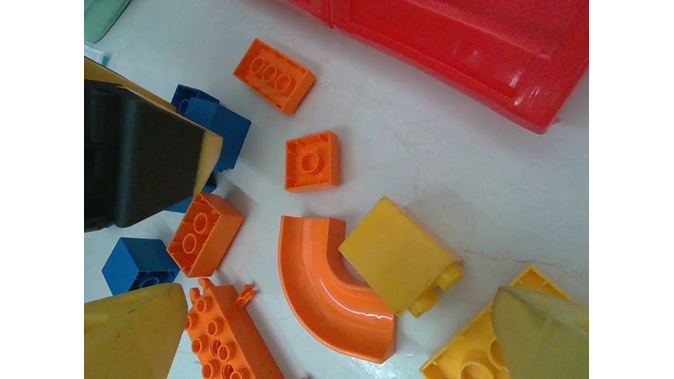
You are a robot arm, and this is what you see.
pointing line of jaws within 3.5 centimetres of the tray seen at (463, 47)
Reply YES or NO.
NO
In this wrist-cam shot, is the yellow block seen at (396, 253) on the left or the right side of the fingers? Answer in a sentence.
To grasp the yellow block seen at (396, 253), the jaws have to slide right.
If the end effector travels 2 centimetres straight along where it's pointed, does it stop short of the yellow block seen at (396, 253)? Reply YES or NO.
YES
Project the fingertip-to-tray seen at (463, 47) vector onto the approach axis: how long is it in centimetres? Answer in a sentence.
Projected onto the approach axis, the distance from the fingertips to the tray seen at (463, 47) comes to 6.6 centimetres.
